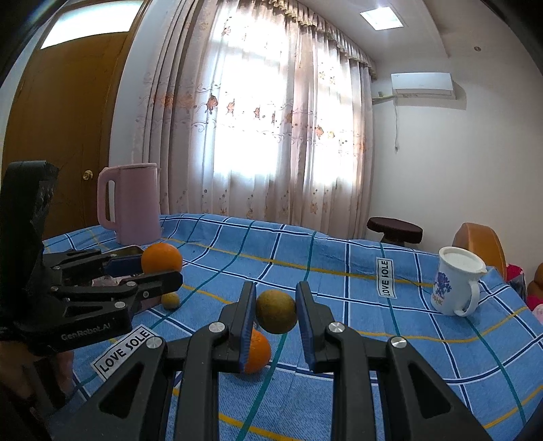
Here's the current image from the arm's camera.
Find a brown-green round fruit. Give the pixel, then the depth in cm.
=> (x=275, y=311), 11 cm
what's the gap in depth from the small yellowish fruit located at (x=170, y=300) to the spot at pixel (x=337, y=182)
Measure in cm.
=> 174 cm
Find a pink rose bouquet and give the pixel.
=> can't see any pink rose bouquet
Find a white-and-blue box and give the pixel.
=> not in this picture
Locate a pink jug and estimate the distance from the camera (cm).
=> (x=130, y=203), 44 cm
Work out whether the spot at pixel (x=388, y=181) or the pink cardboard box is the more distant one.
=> pink cardboard box not found
